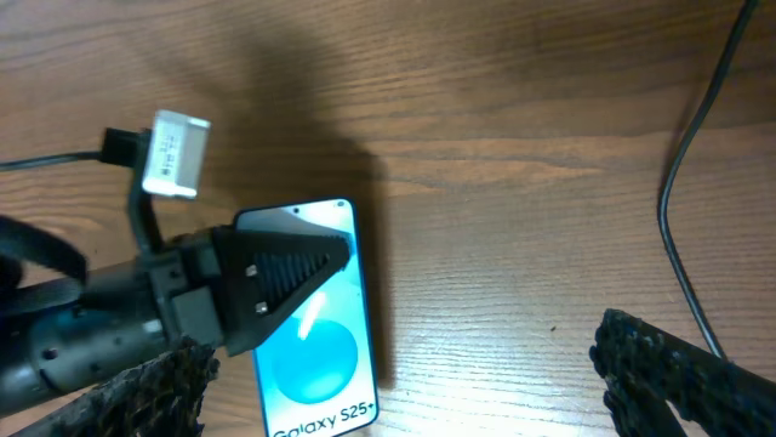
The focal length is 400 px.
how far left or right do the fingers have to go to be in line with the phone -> left: 4.7 cm
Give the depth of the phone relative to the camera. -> 25.5 cm
